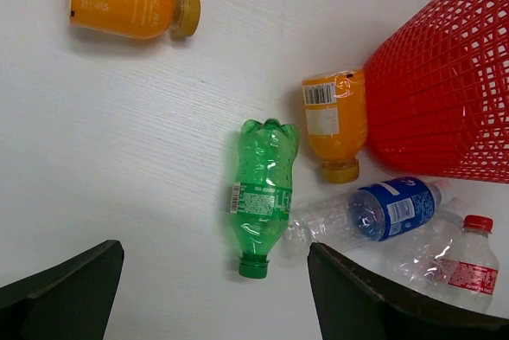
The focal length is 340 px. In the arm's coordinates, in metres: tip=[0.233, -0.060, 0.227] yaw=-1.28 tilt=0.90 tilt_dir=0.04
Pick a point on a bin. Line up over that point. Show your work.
Bin: pixel (448, 86)
Spot straight below the gripper: (163, 222)
Offset right in the image ≈ 0.224 m
Offset up in the image ≈ 0.118 m
Image right, in the arm's axes = (cos(yaw), sin(yaw)) = (cos(-1.28), sin(-1.28)) = (0.287, -0.958)
Image up, in the arm's axes = (-sin(yaw), cos(yaw)) = (0.958, 0.287)
Move = offset right × image right + offset up × image up = 0.224 × (0.287, -0.958) + 0.118 × (0.958, 0.287) = (0.177, -0.181) m
Target = tip + move = (0.233, -0.060) + (0.177, -0.181) = (0.410, -0.241) m
Length of the move = √(0.177² + (-0.181)²) = 0.253 m
Lined up before moving (within 0.02 m)? 0.253 ≥ 0.02, so no
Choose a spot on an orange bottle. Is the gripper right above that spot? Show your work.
Orange bottle: pixel (334, 117)
Spot straight below the gripper: (163, 222)
Offset right in the image ≈ 0.161 m
Offset up in the image ≈ 0.105 m
Image right, in the arm's axes = (cos(yaw), sin(yaw)) = (cos(-1.28), sin(-1.28)) = (0.287, -0.958)
Image up, in the arm's axes = (-sin(yaw), cos(yaw)) = (0.958, 0.287)
Move = offset right × image right + offset up × image up = 0.161 × (0.287, -0.958) + 0.105 × (0.958, 0.287) = (0.147, -0.124) m
Target = tip + move = (0.233, -0.060) + (0.147, -0.124) = (0.380, -0.184) m
Length of the move = √(0.147² + (-0.124)²) = 0.192 m
Lined up (within 0.02 m)? 0.192 ≥ 0.02, so no
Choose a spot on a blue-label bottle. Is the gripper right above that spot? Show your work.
Blue-label bottle: pixel (384, 212)
Spot straight below the gripper: (163, 222)
Offset right in the image ≈ 0.223 m
Offset up in the image ≈ 0.010 m
Image right, in the arm's axes = (cos(yaw), sin(yaw)) = (cos(-1.28), sin(-1.28)) = (0.287, -0.958)
Image up, in the arm's axes = (-sin(yaw), cos(yaw)) = (0.958, 0.287)
Move = offset right × image right + offset up × image up = 0.223 × (0.287, -0.958) + 0.010 × (0.958, 0.287) = (0.074, -0.211) m
Target = tip + move = (0.233, -0.060) + (0.074, -0.211) = (0.307, -0.271) m
Length of the move = √(0.074² + (-0.211)²) = 0.224 m
Lined up (within 0.02 m)? 0.224 ≥ 0.02, so no
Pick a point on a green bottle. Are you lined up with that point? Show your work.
Green bottle: pixel (261, 195)
Spot straight below the gripper: (163, 222)
Offset right in the image ≈ 0.086 m
Offset up in the image ≈ 0.027 m
Image right, in the arm's axes = (cos(yaw), sin(yaw)) = (cos(-1.28), sin(-1.28)) = (0.287, -0.958)
Image up, in the arm's axes = (-sin(yaw), cos(yaw)) = (0.958, 0.287)
Move = offset right × image right + offset up × image up = 0.086 × (0.287, -0.958) + 0.027 × (0.958, 0.287) = (0.051, -0.075) m
Target = tip + move = (0.233, -0.060) + (0.051, -0.075) = (0.284, -0.135) m
Length of the move = √(0.051² + (-0.075)²) = 0.091 m
Lined up (within 0.02 m)? 0.091 ≥ 0.02, so no
